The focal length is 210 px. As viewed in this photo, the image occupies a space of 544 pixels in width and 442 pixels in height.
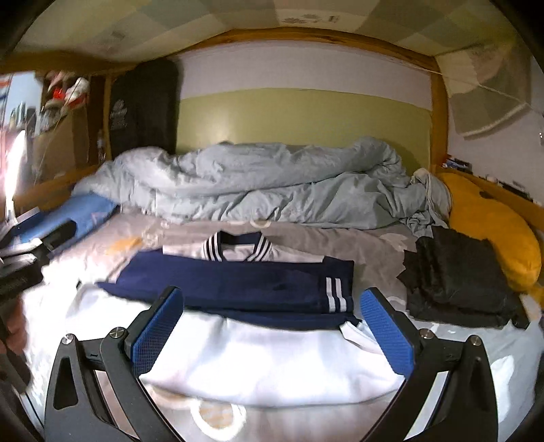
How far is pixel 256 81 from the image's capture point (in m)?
0.88

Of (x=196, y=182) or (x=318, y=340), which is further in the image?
(x=196, y=182)

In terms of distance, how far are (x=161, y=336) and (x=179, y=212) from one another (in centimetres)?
71.6

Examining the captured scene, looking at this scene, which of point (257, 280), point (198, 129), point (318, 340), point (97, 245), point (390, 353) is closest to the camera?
point (390, 353)

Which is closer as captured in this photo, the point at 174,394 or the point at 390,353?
the point at 390,353

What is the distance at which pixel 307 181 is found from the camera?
72.2cm

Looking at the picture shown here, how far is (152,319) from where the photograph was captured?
7.5cm

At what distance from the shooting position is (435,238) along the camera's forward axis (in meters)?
0.32

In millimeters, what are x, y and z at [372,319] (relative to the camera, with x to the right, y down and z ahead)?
(55, 50, 96)

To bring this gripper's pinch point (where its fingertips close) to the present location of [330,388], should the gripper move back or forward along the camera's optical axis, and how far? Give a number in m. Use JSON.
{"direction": "forward", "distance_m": 0.067}

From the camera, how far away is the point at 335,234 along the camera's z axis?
64.0 centimetres

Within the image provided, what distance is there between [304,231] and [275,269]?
8.73 inches

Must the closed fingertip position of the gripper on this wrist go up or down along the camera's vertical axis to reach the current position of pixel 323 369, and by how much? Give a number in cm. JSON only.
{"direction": "down", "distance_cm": 15.8}

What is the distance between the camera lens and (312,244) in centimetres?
59.7

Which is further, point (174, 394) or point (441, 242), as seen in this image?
point (441, 242)

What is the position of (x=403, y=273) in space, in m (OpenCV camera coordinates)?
(0.303, 0.108, 0.399)

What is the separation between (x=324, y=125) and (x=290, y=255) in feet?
2.44

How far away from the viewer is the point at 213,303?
34.0 cm

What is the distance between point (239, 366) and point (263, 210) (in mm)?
516

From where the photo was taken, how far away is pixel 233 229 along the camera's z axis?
67.6 cm

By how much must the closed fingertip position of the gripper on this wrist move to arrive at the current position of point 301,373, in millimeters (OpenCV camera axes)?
(40, 161, 99)

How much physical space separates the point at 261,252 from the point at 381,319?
463mm

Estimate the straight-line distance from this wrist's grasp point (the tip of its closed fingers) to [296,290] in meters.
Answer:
0.28

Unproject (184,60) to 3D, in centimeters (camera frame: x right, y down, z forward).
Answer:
(-48.8, -93.8, 82.7)

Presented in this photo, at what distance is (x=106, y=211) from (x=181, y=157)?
439 millimetres

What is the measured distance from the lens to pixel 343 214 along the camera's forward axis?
67.7cm

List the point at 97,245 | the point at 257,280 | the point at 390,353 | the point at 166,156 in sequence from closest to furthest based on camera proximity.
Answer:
the point at 390,353, the point at 257,280, the point at 97,245, the point at 166,156
